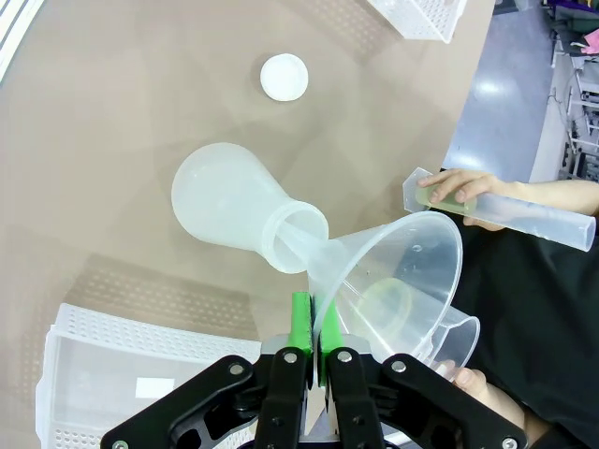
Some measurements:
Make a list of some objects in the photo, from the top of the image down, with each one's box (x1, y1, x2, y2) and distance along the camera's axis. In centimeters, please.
- white bottle cap: [260, 53, 309, 101], 34.8 cm
- white plastic basket: [36, 304, 260, 449], 32.5 cm

